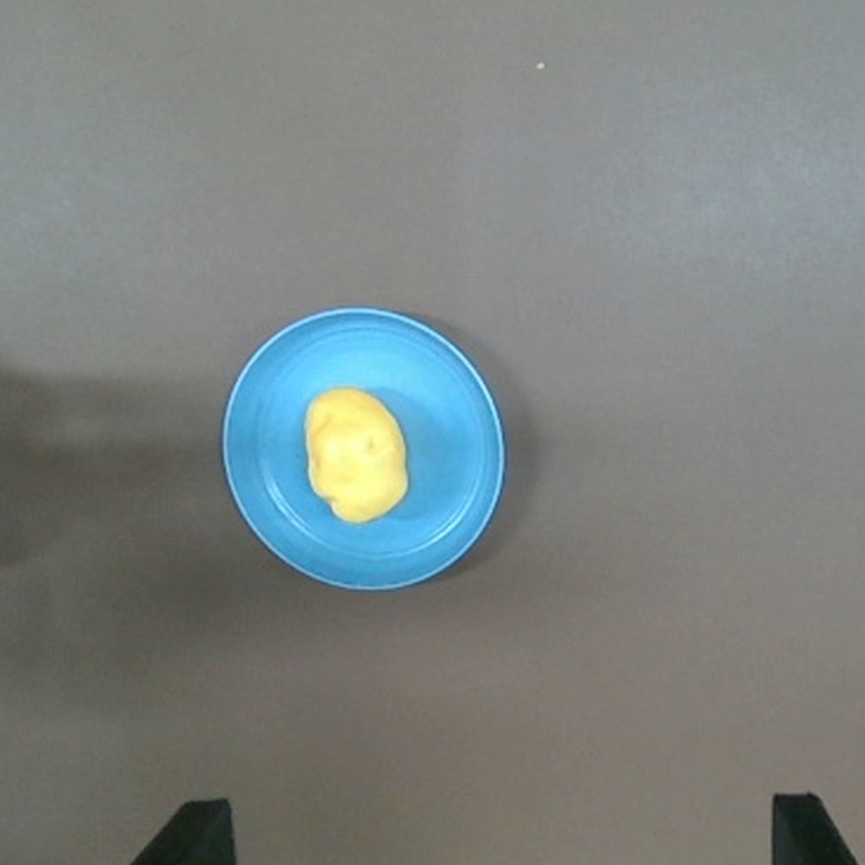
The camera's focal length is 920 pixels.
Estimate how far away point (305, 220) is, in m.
0.62
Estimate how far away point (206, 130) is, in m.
0.62
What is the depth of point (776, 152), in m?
0.59
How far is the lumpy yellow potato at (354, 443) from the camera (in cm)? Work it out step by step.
True span ~ 8.8 cm
Edges: (350, 389), (362, 521)
Span in the image = sqrt((362 - 350)**2 + (521 - 389)**2) = 133 px
Depth = focal length * true span / span in the image = 920 * 8.8 / 133 = 60.9 cm
